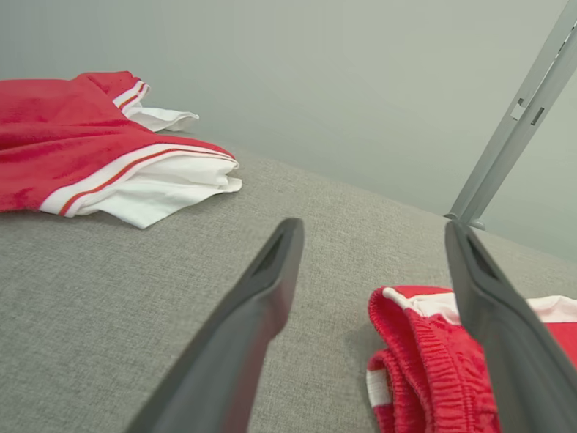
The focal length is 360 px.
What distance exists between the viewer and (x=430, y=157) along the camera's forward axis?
2.213 feet

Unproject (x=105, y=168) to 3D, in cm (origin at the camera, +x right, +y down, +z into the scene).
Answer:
(-13.4, -3.6, 29.1)

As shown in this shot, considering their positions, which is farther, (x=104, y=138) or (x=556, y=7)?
(x=556, y=7)

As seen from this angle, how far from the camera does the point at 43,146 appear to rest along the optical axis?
0.941 ft

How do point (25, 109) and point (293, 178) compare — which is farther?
point (293, 178)

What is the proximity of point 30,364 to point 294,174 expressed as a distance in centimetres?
28.6

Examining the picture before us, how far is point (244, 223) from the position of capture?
307mm

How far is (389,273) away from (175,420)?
0.256m

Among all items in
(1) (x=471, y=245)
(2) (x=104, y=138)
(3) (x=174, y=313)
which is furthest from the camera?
(2) (x=104, y=138)

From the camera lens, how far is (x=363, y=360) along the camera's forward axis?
0.221 metres

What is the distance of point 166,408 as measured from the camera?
0.059m

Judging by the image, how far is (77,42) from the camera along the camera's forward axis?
2.362 ft

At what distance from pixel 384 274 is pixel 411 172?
464 millimetres

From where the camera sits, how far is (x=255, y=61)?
0.661m

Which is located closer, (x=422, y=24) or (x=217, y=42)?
(x=422, y=24)

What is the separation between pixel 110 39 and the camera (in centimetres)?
70.3

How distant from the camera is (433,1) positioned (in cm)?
54.0

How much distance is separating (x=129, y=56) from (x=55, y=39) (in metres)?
0.143

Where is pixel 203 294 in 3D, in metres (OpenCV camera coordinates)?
(-0.053, 0.049, 0.240)

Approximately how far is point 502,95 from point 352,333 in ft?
1.886

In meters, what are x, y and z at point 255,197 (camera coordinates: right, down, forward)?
(-0.030, -0.018, 0.343)

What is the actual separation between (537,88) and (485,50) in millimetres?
123

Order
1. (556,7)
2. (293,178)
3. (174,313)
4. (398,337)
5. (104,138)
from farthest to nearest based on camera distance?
(556,7) > (293,178) > (104,138) > (174,313) > (398,337)
